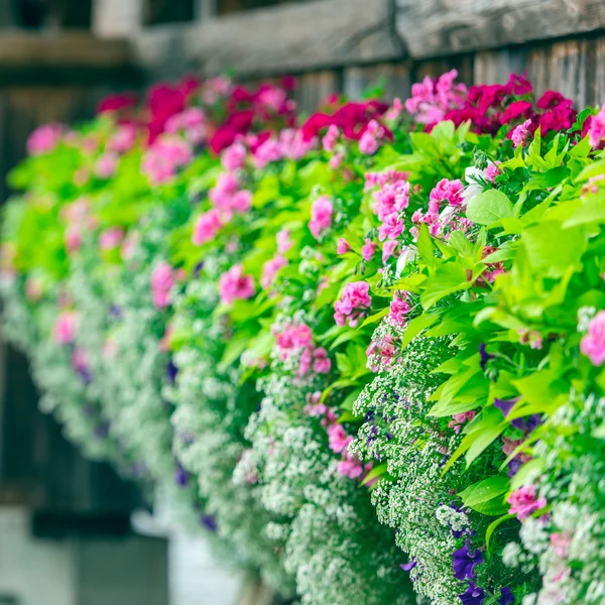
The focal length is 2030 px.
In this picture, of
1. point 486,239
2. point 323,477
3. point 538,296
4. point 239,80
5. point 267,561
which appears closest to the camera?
point 538,296

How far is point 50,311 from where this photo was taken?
33.9 feet

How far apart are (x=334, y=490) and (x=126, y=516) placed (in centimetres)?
580

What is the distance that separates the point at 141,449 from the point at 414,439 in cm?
435

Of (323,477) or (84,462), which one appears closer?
(323,477)

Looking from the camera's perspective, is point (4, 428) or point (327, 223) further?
point (4, 428)

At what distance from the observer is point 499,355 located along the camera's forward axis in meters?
3.90

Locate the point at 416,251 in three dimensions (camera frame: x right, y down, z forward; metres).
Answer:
(0.26, -0.11, 4.55)

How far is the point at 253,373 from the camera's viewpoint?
20.4 ft

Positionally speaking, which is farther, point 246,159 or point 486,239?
point 246,159

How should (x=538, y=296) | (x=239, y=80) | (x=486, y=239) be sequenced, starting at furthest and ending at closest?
(x=239, y=80) → (x=486, y=239) → (x=538, y=296)

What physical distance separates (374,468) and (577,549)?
1.84m

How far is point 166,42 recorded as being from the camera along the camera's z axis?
10987 mm

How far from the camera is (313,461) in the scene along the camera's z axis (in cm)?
538

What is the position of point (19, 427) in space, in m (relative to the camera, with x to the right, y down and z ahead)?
(-1.59, 0.70, 11.43)

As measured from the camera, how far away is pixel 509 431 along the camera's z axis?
12.9 ft

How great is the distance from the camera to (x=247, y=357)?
5900 mm

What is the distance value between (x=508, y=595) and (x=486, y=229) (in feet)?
2.51

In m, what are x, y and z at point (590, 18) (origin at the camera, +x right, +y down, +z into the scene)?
(0.80, -0.79, 5.63)

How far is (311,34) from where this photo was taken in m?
9.00

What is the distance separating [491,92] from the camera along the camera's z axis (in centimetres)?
553

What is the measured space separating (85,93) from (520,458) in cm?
801

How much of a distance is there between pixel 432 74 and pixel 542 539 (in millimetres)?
4116
